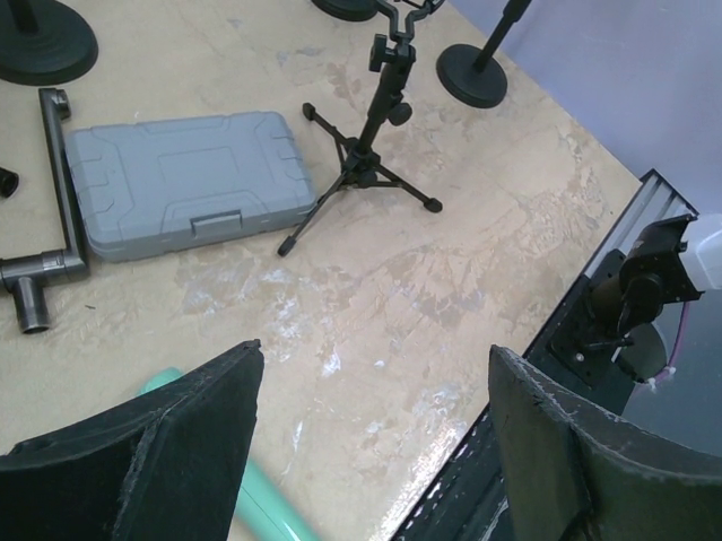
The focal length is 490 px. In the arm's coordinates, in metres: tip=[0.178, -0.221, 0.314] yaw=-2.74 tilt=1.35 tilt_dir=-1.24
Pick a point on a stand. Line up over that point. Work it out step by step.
Stand: at (389, 110)
Spot straight below the gripper: (272, 471)
Gap right in the image ≈ 0.049 m
Gap up in the image ≈ 0.274 m
Image right, in the arm's axes = (cos(yaw), sin(yaw)) = (cos(-2.74), sin(-2.74)) = (-0.920, -0.391)
Image up, in the arm's axes = (-sin(yaw), cos(yaw)) = (0.391, -0.920)
Move = gap right · image right + gap up · image up = 0.049 · (-0.920, -0.391) + 0.274 · (0.391, -0.920) = (0.062, -0.271) m
New position = tip + move = (0.178, -0.221) + (0.062, -0.271) = (0.240, -0.492) m
Length of the move = √(0.062² + (-0.271)²) = 0.278 m
Lined up before moving (within 0.02 m)? 0.278 ≥ 0.02, so no
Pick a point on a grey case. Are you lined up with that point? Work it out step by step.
Grey case: at (189, 183)
Spot straight below the gripper: (272, 471)
Gap right in the image ≈ -0.106 m
Gap up in the image ≈ 0.227 m
Image right, in the arm's axes = (cos(yaw), sin(yaw)) = (cos(-2.74), sin(-2.74)) = (-0.920, -0.391)
Image up, in the arm's axes = (-sin(yaw), cos(yaw)) = (0.391, -0.920)
Move = gap right · image right + gap up · image up = -0.106 · (-0.920, -0.391) + 0.227 · (0.391, -0.920) = (0.186, -0.167) m
New position = tip + move = (0.178, -0.221) + (0.186, -0.167) = (0.364, -0.388) m
Length of the move = √(0.186² + (-0.167)²) = 0.250 m
Lined up (within 0.02 m)? 0.250 ≥ 0.02, so no
